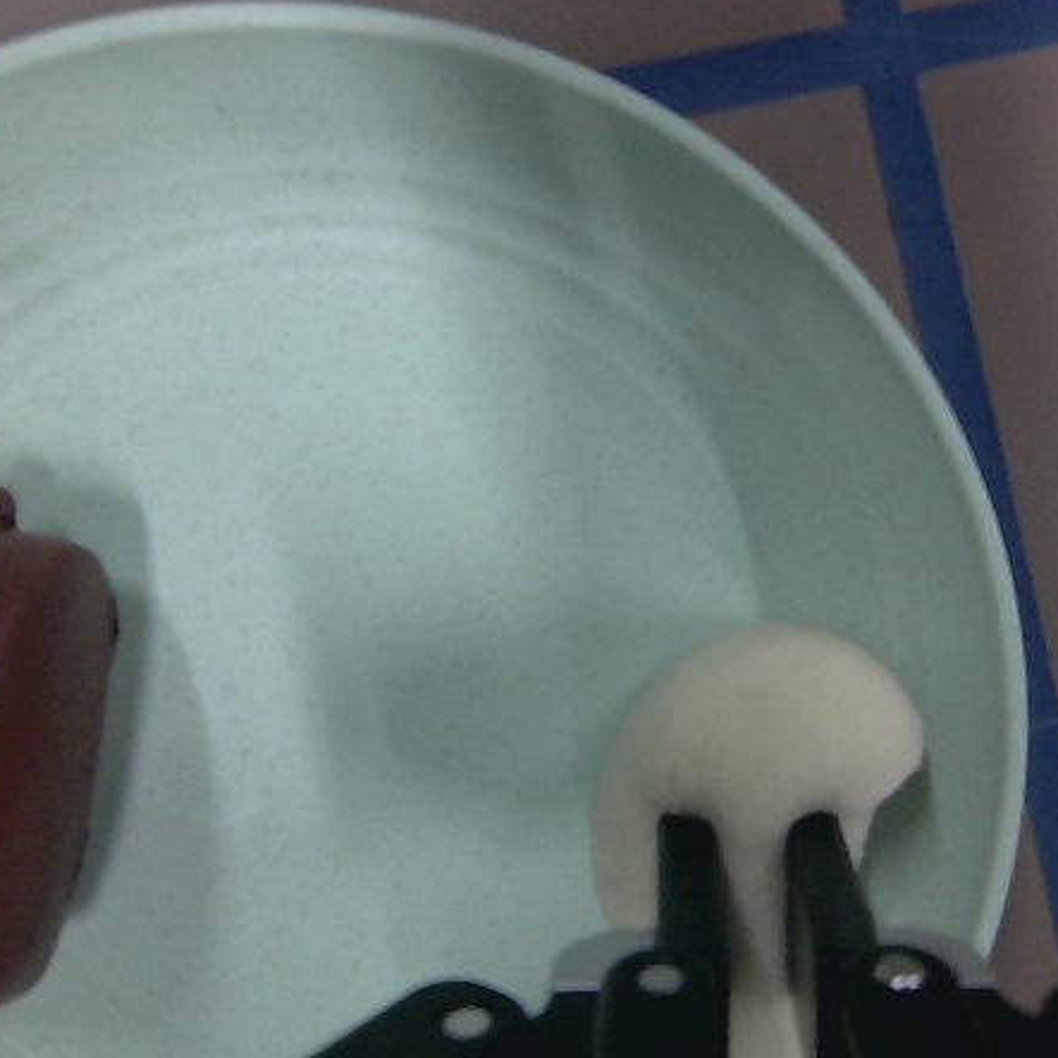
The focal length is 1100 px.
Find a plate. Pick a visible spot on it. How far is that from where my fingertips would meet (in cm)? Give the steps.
Where the fingertips would meet: pixel (746, 885), depth ≈ 16.0 cm
Plate: pixel (440, 390), depth ≈ 17.0 cm
Forward = object depth - fingertip depth = 17.0 - 16.0 = 1.0 cm
Right of the fingertips ≈ -4.6 cm
Down from the fingertips ≈ -7.3 cm
Total distance = √(forward² + right² + down²) = √(1.0² + (-4.6)² + (-7.3)²) = 8.7 cm
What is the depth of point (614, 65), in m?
0.18
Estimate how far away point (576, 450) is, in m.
0.17
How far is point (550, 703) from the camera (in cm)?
17.4
